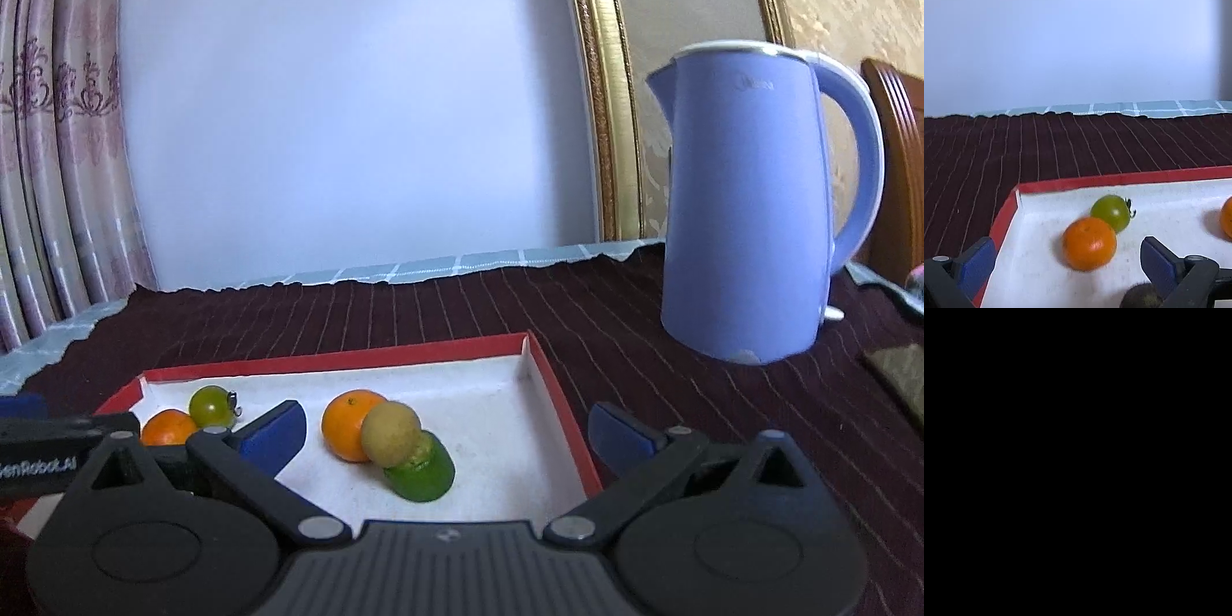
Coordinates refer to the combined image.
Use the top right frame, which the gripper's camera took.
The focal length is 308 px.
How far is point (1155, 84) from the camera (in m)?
0.828
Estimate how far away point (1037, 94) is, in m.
0.924
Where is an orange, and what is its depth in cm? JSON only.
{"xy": [1089, 243], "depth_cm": 22.2}
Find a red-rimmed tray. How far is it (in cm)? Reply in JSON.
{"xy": [1154, 179], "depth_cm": 28.9}
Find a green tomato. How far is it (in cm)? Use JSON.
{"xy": [1111, 212], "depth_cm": 25.4}
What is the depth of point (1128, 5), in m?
0.740
